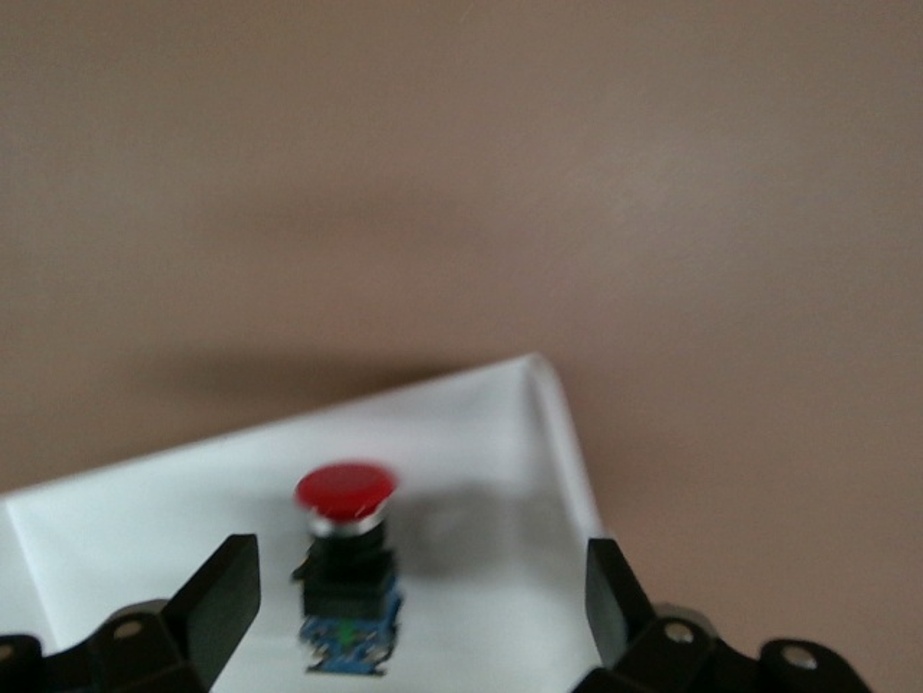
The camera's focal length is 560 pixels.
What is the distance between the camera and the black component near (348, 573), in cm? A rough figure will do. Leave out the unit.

22

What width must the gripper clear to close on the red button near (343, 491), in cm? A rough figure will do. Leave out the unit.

4

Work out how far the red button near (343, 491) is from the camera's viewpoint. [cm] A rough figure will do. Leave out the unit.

22

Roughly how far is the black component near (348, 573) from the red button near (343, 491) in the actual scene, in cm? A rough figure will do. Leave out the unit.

3

